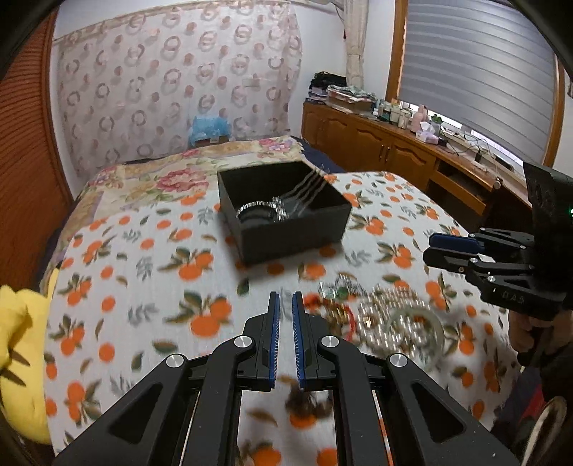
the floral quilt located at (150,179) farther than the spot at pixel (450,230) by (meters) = 0.65
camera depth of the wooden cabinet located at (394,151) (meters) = 1.28
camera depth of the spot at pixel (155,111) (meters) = 1.41
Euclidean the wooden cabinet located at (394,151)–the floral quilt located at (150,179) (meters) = 1.52
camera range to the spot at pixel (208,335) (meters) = 0.17
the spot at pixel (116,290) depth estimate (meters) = 0.19
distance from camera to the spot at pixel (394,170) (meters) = 1.33
